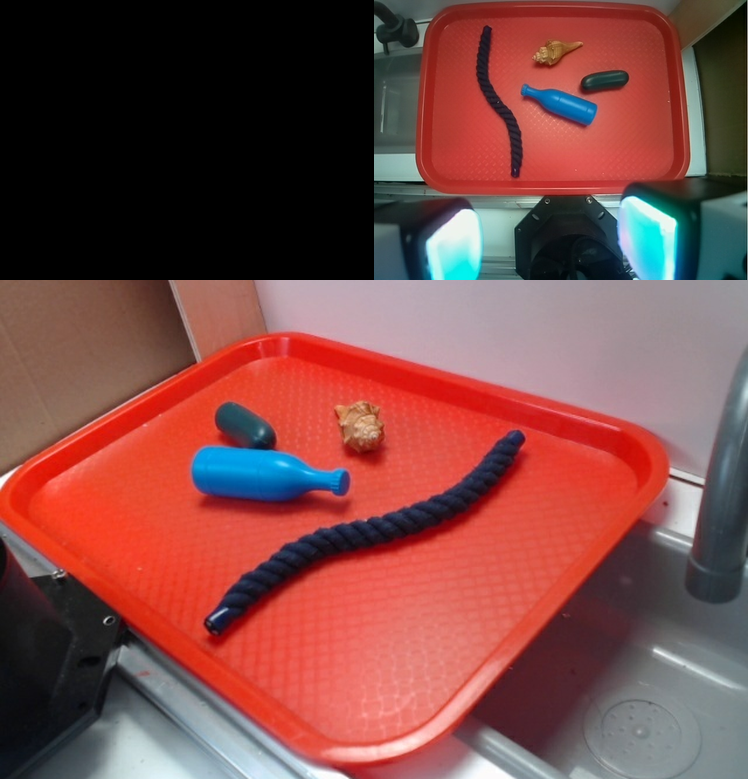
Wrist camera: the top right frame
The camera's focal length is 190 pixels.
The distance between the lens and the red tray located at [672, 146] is 29.5 centimetres.
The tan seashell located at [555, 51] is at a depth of 27.1 centimetres.
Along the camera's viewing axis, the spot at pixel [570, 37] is 30.3 centimetres out.
